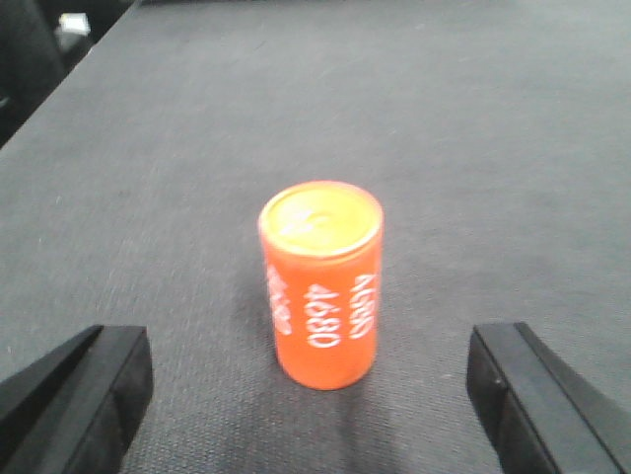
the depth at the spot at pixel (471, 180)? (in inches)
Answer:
Depth: 13.8 inches.
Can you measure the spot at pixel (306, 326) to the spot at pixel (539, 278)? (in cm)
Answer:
Looks like 15.5 centimetres.
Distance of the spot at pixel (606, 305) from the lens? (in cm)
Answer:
The depth is 25.8 centimetres.
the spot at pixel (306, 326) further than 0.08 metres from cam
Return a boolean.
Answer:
True
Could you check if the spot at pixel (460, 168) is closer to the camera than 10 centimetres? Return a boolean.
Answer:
False
